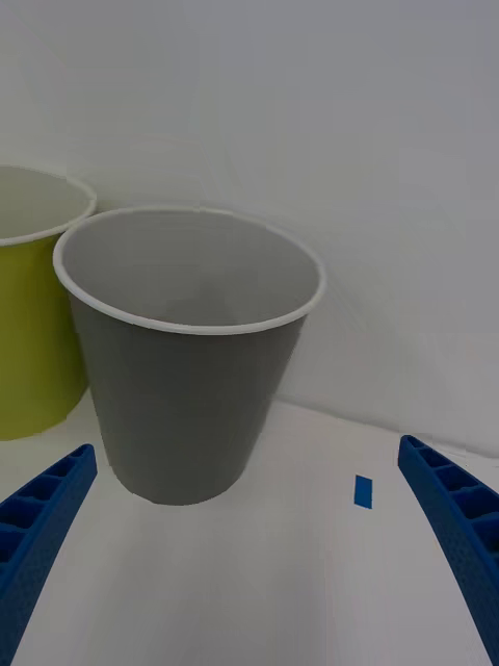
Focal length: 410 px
> Which is closer to the camera if you compare the surface at (x=51, y=213) and the gray bin at (x=188, y=354)? Reply in plain English.
It's the gray bin at (x=188, y=354).
> In this picture, how far from the camera is the surface at (x=374, y=431) (cm)? Reply in plain English.
The depth is 51.6 cm.
> how far away is the surface at (x=324, y=92) from the camera in this shot
Use cm. Reply in plain English.
I'd estimate 33.0 cm.
> i need the depth for the surface at (x=213, y=177)
Use cm. Reply in plain English.
Depth: 39.2 cm.
> So how far away from us is the surface at (x=173, y=418) in this picture (cm)? Reply in plain English.
That's 30.7 cm.
> what is distance between the gray bin at (x=188, y=354) and the surface at (x=221, y=35)
Use cm. Reply in plain English.
That's roughly 26.2 cm.
> What's the distance to the surface at (x=221, y=35) from the camera position (cm)? Reply in plain English.
Roughly 32.4 cm from the viewpoint.
